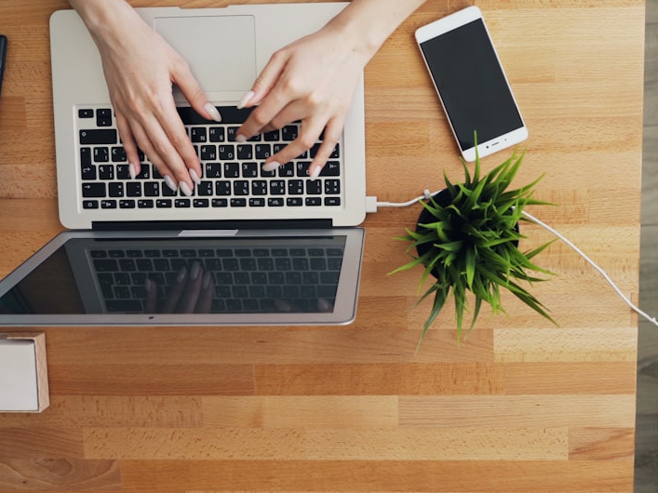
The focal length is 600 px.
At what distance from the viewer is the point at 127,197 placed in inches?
34.4

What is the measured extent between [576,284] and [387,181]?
1.03 ft

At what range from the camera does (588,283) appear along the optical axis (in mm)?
858

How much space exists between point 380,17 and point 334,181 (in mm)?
231

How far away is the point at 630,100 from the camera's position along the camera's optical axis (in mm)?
824

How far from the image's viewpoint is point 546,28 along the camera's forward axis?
2.71 feet

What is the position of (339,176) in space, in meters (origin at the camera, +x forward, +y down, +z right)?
(0.85, -0.10, 0.01)

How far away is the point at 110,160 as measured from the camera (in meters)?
0.88

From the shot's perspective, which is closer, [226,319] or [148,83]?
[226,319]

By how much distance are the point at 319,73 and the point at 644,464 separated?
119cm

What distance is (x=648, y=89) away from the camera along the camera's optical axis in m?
1.28

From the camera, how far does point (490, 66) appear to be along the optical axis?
2.73 ft

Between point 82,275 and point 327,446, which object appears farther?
point 327,446

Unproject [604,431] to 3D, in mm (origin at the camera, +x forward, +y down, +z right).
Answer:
(882, 278, 415)

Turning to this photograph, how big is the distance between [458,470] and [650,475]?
739 millimetres

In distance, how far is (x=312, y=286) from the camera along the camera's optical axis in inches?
28.1

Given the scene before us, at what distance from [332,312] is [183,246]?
25 centimetres

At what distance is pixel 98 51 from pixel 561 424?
87 cm

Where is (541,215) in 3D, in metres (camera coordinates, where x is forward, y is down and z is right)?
(0.86, -0.05, 0.31)

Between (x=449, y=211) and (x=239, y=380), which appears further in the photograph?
(x=239, y=380)

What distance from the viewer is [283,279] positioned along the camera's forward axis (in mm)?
728
